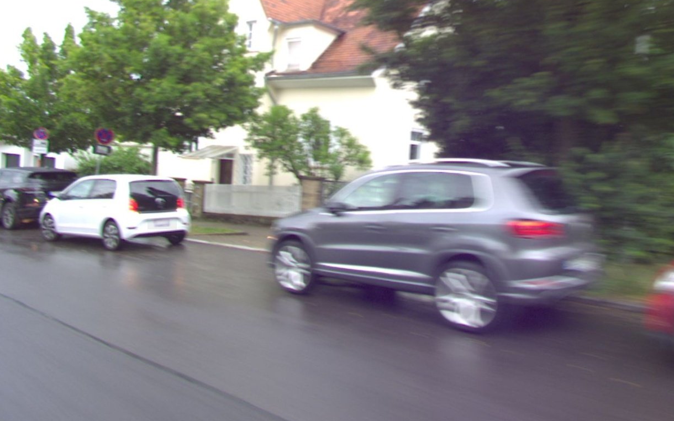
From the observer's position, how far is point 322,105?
20.1 meters

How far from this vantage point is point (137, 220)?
11381 mm

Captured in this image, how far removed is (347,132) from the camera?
17.7m

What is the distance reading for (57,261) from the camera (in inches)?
494

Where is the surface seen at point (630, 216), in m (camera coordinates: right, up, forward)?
(3.85, -0.09, 6.92)

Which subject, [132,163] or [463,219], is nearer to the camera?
[463,219]

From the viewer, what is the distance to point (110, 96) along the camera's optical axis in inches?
593

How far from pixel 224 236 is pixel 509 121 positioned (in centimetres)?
805

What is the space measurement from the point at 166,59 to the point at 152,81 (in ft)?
5.46

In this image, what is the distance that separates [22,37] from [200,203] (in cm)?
894

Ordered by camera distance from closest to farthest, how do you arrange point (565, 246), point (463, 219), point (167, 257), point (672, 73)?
point (565, 246), point (463, 219), point (672, 73), point (167, 257)

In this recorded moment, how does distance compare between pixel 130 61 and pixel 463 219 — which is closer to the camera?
pixel 463 219

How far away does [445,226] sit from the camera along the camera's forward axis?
548cm

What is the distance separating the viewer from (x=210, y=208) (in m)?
20.4

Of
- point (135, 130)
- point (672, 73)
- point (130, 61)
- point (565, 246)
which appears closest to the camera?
point (565, 246)

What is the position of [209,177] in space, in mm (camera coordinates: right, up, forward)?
(-5478, 1445, 24553)

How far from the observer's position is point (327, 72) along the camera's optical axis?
767 inches

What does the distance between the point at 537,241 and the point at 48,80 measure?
19481 mm

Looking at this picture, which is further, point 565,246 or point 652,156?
point 652,156

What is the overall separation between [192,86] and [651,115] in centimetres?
1082

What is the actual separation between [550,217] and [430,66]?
431 cm

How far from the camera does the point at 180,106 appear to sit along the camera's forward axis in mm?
15243

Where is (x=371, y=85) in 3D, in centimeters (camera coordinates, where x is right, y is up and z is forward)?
(118, 411, 1840)
